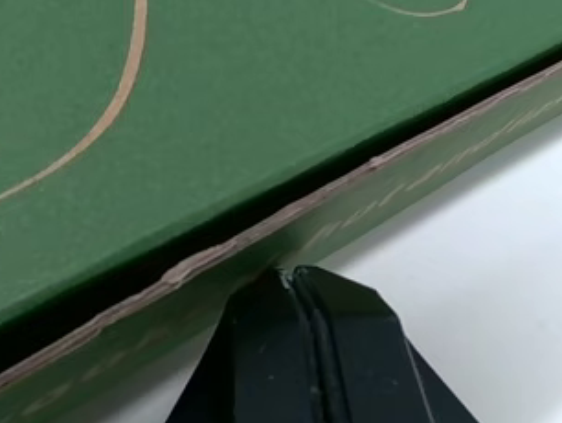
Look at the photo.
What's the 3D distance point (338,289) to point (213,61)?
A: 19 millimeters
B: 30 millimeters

B

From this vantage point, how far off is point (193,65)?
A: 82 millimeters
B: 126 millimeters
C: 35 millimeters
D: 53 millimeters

A

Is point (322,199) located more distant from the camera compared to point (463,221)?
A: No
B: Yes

A

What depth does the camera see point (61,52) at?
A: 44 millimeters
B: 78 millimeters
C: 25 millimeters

B

